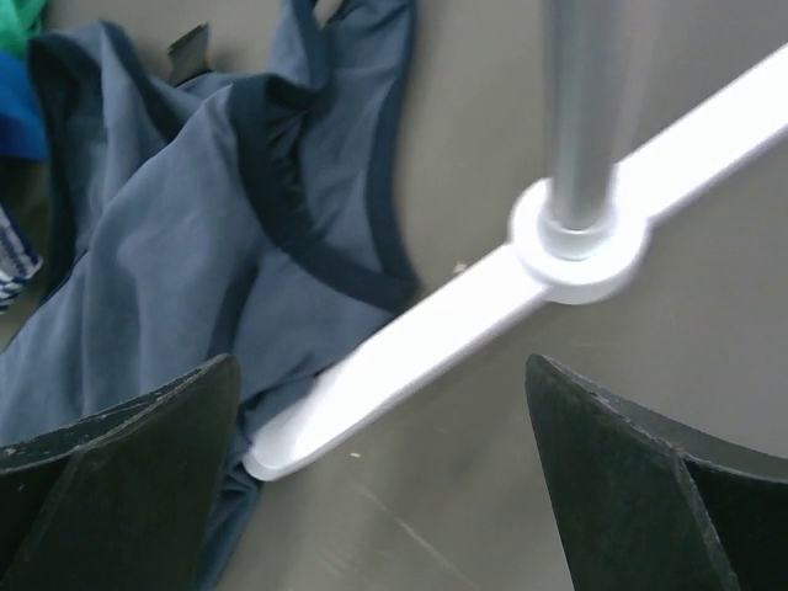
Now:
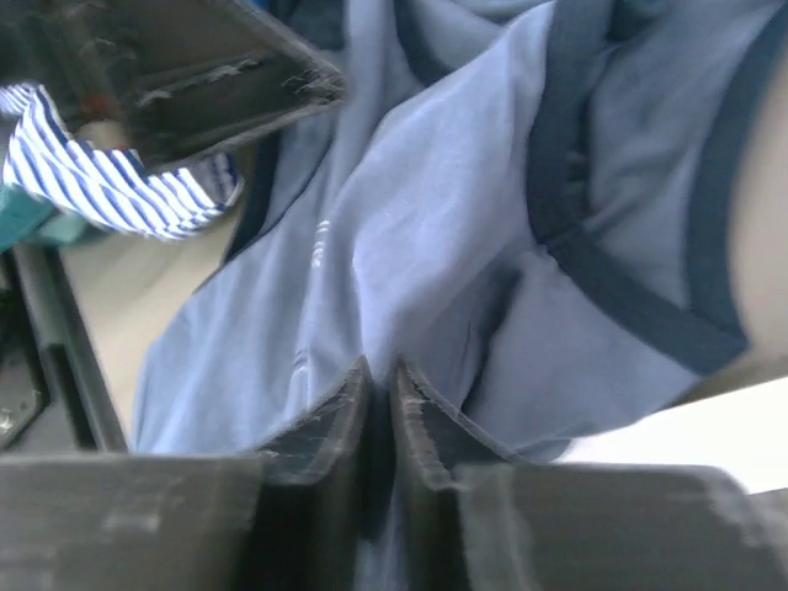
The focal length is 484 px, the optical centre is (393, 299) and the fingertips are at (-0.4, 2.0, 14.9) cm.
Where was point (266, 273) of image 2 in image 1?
[61, 316]
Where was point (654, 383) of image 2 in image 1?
[357, 322]
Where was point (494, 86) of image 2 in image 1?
[202, 138]
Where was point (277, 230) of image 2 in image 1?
[68, 282]
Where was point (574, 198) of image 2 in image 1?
[301, 215]
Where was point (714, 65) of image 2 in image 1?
[368, 115]
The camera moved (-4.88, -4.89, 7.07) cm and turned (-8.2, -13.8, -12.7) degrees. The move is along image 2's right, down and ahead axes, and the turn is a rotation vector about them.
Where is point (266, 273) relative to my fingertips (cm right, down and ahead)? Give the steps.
Same point in image 1: (61, 316)
Lens distortion: small
Corrected for the turn = (61, 316) rotated by (8.2, 13.8, 12.7) degrees = (218, 195)
Disparity in y = 195 - 273 = -78 px
Pixels from centre = 195 - 299 = -104 px
Depth = (focal length * move down - pixels from centre * move ahead) / disparity = (484 * (-4.89) - (-104) * 7.07) / (-78) = (-2366.76 - (-735.28)) / (-78) = -1631.48 / (-78) = 20.9 cm
Right of the camera = (x - centre x) * depth / focal length = (266 - 393) * 20.9 / 484 = -5.5 cm
Down from the camera = (y - centre y) * depth / focal length = (273 - 299) * 20.9 / 484 = -1.1 cm
Offset = (right, down, depth) - fingertips = (-5.5, -1.1, 20.9) - (-0.4, 2.0, 14.9) = (-5.1, -3.1, 6.0) cm
Between the fingers? no
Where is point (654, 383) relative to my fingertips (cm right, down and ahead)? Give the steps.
Same point in image 1: (357, 322)
Lens distortion: small
Corrected for the turn = (357, 322) rotated by (8.2, 13.8, 12.7) degrees = (477, 257)
Disparity in x = 477 - 654 = -177 px
Pixels from centre = 477 - 393 = 84 px
Depth = (focal length * move right - pixels from centre * move ahead) / disparity = (484 * (-4.88) - 84 * 7.07) / (-177) = (-2361.92 - 593.88) / (-177) = -2955.8 / (-177) = 16.7 cm
Right of the camera = (x - centre x) * depth / focal length = (654 - 393) * 16.7 / 484 = 9.0 cm
Down from the camera = (y - centre y) * depth / focal length = (383 - 299) * 16.7 / 484 = 2.9 cm
Offset = (right, down, depth) - fingertips = (9.0, 2.9, 16.7) - (-0.4, 2.0, 14.9) = (9.4, 0.9, 1.8) cm
Between the fingers? no
